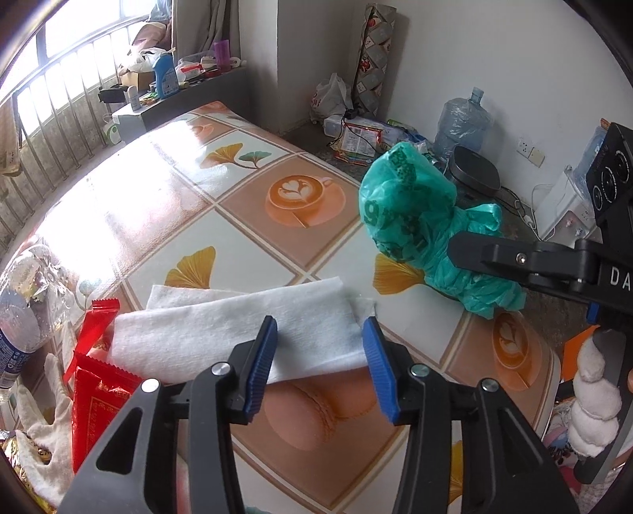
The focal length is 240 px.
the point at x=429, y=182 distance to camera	0.107 metres
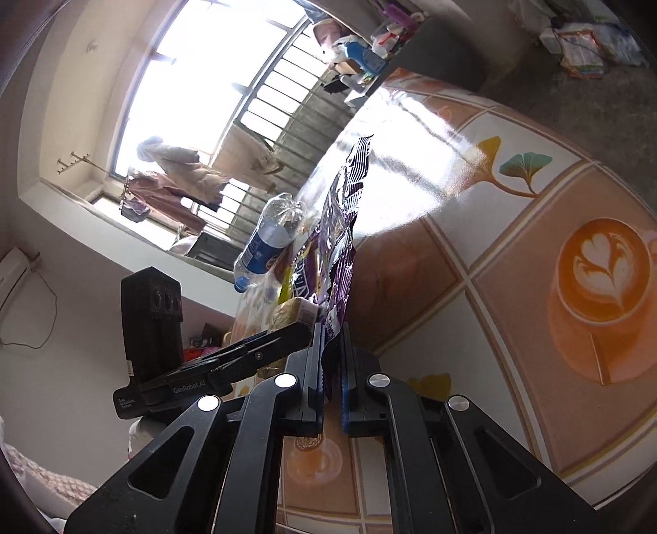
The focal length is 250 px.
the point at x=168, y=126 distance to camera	1.836 metres
